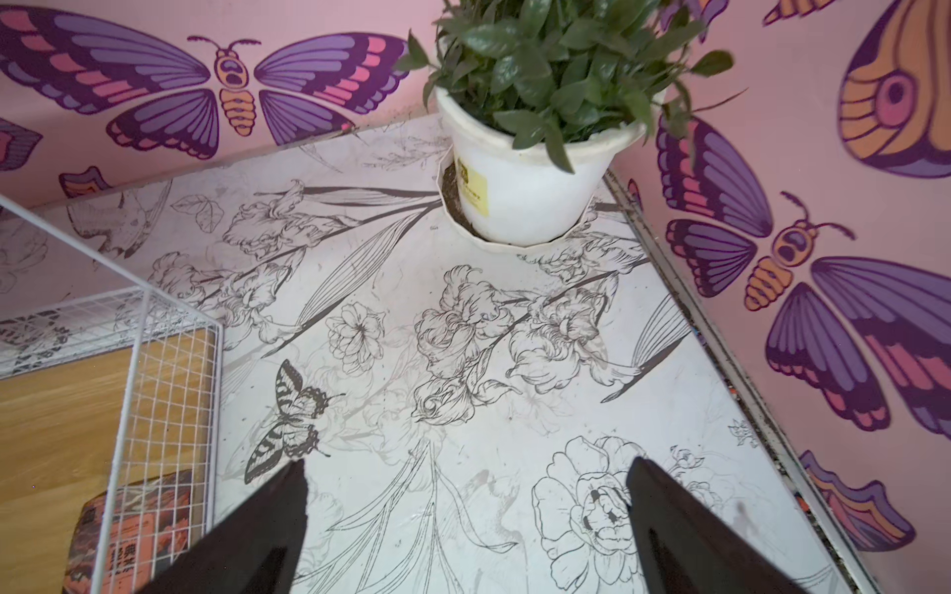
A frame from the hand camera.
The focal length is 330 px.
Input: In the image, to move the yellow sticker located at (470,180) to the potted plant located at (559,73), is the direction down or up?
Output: Up
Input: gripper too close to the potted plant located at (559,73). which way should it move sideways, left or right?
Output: Left
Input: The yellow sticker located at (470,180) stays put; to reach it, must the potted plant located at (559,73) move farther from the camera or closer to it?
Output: Farther
